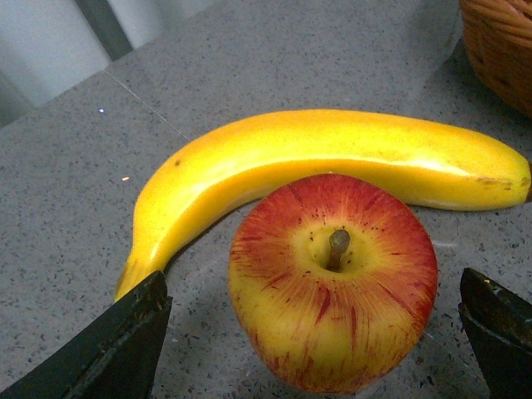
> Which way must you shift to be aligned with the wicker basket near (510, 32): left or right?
right
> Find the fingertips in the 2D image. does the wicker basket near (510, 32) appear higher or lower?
higher
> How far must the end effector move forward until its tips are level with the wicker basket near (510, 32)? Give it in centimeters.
8.9 centimeters
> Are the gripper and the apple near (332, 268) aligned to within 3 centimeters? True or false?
true
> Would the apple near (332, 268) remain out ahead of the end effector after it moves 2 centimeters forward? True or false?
false
